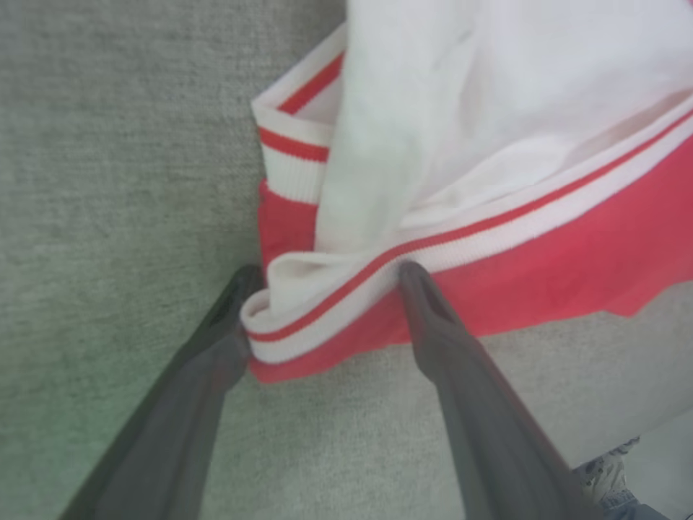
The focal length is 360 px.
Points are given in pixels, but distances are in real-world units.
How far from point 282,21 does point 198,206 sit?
0.048 m

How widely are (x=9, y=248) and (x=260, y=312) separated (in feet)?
0.182

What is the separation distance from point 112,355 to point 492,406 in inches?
3.41

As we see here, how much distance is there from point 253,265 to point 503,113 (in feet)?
0.256

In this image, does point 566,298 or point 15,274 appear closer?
point 15,274

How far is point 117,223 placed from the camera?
80 millimetres

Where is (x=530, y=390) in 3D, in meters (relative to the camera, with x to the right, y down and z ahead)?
(0.078, 0.055, 0.151)

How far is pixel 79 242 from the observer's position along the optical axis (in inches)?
3.08

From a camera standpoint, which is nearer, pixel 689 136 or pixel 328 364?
pixel 328 364

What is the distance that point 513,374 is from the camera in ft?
0.471

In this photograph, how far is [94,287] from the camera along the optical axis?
0.081 metres

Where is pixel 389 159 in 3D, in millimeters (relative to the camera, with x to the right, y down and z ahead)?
(10, -24, 85)

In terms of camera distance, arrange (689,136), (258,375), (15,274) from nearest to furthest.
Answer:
(15,274) < (258,375) < (689,136)

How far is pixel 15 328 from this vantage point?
78mm

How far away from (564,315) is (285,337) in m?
0.110

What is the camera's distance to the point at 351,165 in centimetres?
8.6

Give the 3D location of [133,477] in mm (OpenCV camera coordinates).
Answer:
(-33, 34, 55)

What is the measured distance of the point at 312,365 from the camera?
10.2 cm

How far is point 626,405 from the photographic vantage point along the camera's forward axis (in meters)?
0.187

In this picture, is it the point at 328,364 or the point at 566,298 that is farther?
the point at 566,298

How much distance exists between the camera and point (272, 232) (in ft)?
0.296

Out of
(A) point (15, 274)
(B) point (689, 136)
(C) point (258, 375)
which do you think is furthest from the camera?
(B) point (689, 136)

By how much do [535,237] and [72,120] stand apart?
0.426 feet
